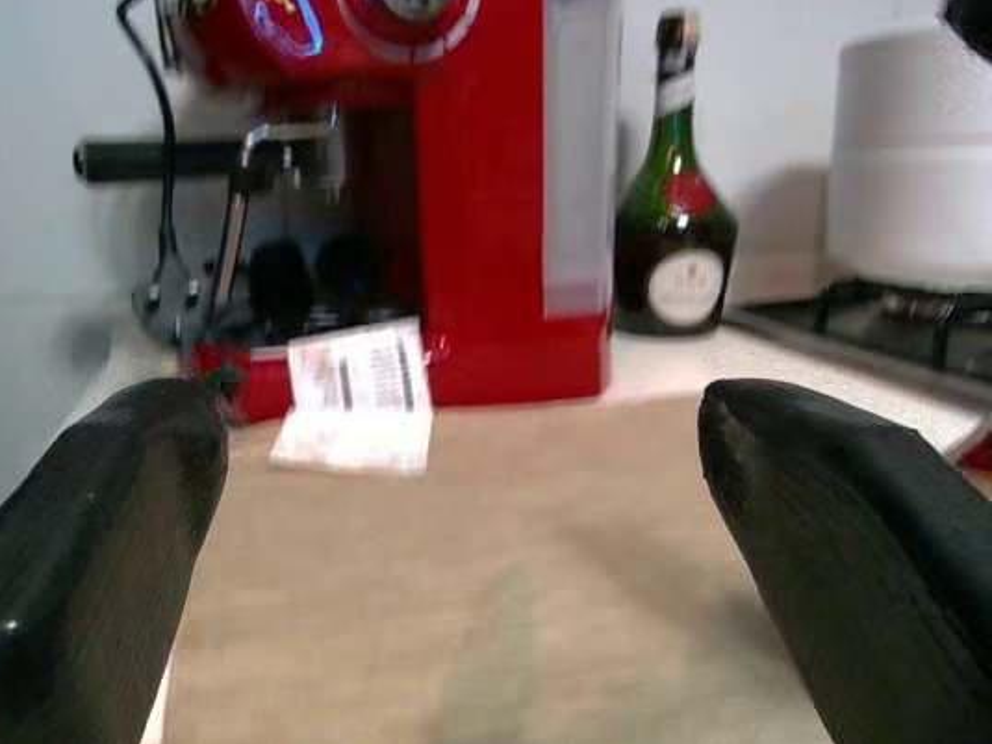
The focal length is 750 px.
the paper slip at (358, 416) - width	0.072 metres.
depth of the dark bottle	0.545 metres.
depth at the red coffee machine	0.375 metres.
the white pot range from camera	0.480 metres.
